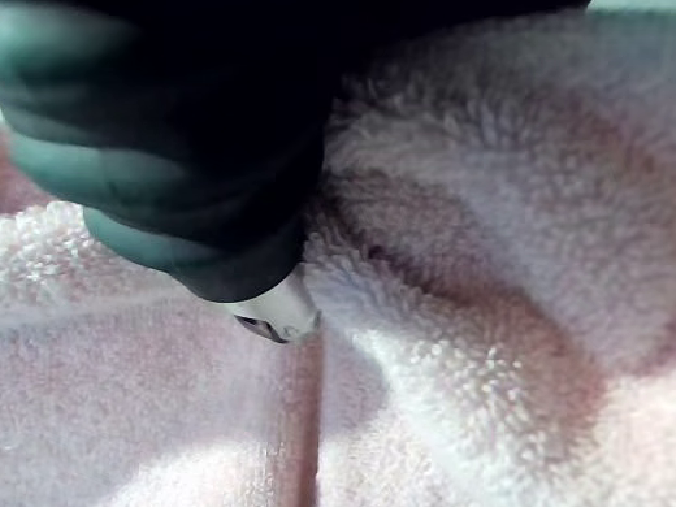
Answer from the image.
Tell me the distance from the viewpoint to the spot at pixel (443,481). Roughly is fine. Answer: About 10 centimeters.
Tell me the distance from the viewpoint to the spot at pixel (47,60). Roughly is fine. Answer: About 5 centimeters.
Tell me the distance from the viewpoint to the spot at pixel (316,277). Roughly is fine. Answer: About 8 centimeters.
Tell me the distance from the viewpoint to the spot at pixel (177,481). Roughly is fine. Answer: About 11 centimeters.
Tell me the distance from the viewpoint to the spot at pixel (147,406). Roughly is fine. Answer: About 11 centimeters.
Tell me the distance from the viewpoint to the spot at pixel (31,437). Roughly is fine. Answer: About 11 centimeters.
